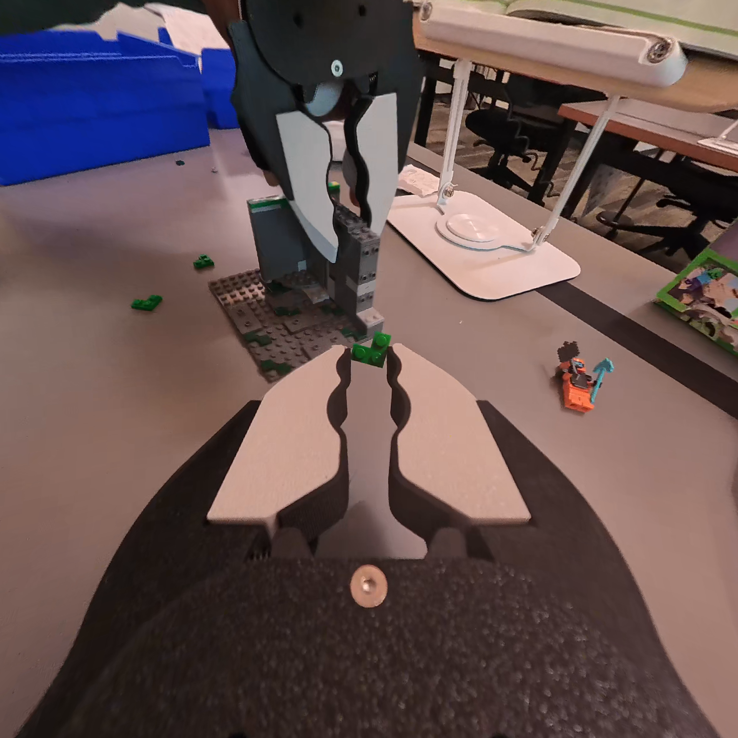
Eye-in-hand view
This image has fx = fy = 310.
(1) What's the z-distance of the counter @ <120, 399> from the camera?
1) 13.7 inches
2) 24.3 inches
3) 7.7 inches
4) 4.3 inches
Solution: 3
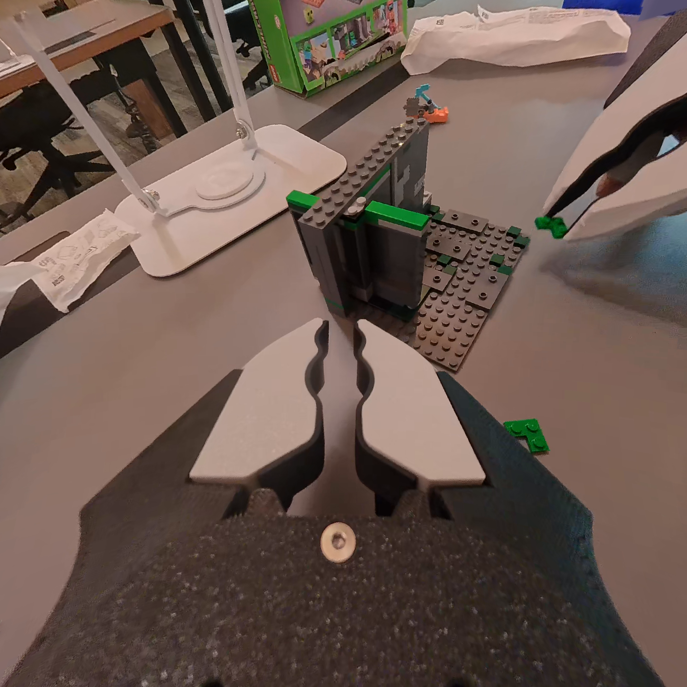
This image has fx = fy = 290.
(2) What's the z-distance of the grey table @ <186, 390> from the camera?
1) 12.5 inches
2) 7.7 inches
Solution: 2
